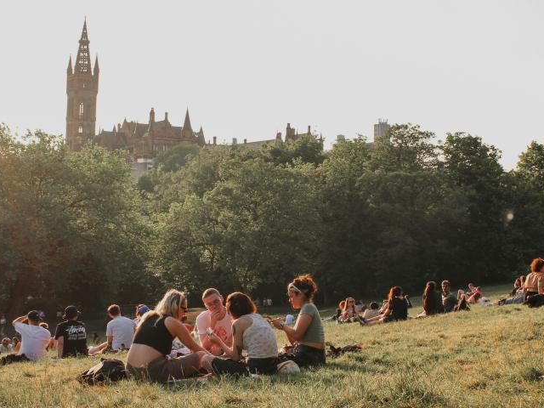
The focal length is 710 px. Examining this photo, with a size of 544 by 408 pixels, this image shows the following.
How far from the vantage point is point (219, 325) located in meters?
12.1

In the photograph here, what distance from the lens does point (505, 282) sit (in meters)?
57.5

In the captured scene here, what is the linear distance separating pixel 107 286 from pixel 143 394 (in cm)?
4199

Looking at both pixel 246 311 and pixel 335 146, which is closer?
pixel 246 311

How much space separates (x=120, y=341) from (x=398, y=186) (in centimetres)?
4251

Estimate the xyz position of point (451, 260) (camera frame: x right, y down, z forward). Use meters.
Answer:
(14.76, 4.64, 57.76)

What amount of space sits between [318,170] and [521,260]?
19285 millimetres

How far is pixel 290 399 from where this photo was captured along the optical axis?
23.6 feet

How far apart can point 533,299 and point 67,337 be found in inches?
470

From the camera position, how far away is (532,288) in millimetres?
19897

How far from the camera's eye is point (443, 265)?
58613 mm

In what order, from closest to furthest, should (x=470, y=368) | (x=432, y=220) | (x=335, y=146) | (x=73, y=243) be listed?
(x=470, y=368)
(x=73, y=243)
(x=432, y=220)
(x=335, y=146)

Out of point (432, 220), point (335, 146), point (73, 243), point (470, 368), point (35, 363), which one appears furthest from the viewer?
point (335, 146)

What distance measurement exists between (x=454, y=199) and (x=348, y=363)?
47.2 metres

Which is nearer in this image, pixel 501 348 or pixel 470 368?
pixel 470 368

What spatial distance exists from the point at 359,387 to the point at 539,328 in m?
7.32

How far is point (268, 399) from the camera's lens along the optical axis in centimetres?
738

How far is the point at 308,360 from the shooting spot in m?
10.8

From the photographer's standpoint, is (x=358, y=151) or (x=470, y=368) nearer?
(x=470, y=368)

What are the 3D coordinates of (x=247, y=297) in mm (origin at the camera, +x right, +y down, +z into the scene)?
(-369, 1434, 10779)

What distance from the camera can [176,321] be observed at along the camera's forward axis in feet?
32.8

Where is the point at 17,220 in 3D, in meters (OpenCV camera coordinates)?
(-14.89, 0.97, 41.46)

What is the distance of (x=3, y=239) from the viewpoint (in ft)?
134
